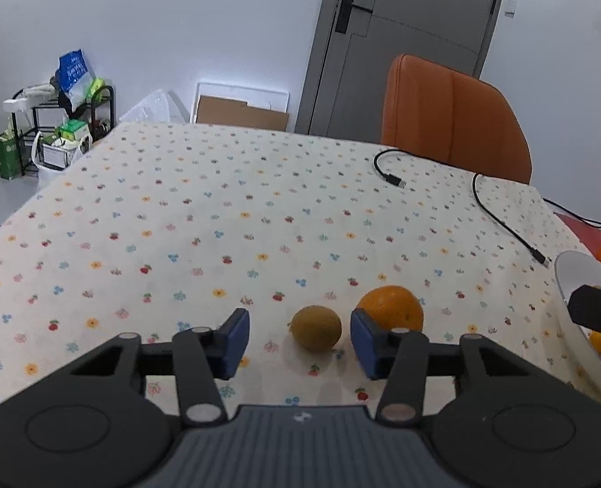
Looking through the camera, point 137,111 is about 1.32 m away.
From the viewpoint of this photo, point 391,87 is 0.51 m away.
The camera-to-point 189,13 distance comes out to 1.24 m.
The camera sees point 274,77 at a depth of 1.47 m.
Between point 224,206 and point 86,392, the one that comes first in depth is point 86,392.
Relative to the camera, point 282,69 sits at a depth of 1.45 m.
